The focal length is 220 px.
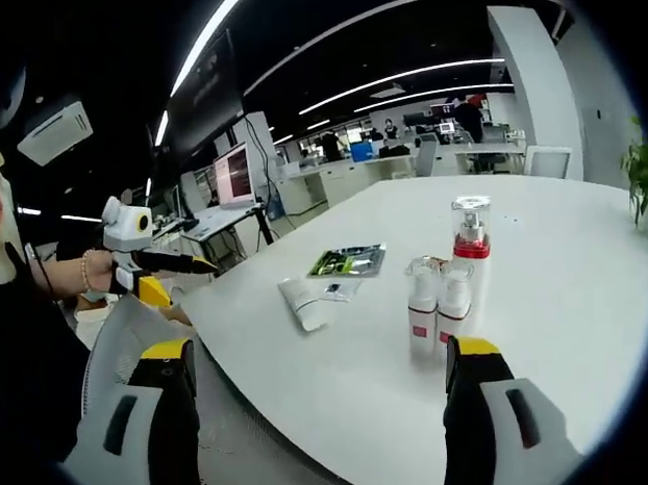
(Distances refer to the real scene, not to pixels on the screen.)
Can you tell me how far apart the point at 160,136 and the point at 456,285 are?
186.65 inches

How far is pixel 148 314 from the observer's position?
10.59 inches

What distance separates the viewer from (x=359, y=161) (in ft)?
9.157

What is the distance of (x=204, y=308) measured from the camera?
18.17 inches

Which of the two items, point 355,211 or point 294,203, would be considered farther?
point 294,203

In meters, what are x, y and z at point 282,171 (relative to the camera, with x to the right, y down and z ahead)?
(-0.738, -1.289, 3.786)

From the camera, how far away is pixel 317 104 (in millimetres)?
4755

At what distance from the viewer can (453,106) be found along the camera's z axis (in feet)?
11.838

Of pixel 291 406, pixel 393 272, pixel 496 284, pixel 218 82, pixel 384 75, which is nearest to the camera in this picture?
pixel 291 406

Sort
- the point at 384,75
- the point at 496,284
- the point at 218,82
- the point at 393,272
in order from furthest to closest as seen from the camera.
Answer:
the point at 384,75
the point at 218,82
the point at 393,272
the point at 496,284

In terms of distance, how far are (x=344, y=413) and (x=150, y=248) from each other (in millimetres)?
362

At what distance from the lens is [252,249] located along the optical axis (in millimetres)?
2242

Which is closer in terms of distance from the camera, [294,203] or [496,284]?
[496,284]

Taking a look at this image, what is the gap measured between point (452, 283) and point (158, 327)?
1.356 ft

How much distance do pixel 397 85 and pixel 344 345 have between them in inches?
247.47

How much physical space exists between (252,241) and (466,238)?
7.388 ft

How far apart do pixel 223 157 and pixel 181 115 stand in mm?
301

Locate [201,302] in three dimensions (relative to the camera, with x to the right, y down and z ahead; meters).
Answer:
(-0.318, 0.156, 0.496)

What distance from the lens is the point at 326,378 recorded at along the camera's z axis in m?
0.231

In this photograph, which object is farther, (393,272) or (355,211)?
(355,211)

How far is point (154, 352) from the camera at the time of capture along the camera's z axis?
0.073 meters

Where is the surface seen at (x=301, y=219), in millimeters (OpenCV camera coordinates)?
(-377, -395, 3690)

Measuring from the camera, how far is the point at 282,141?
519.8 cm
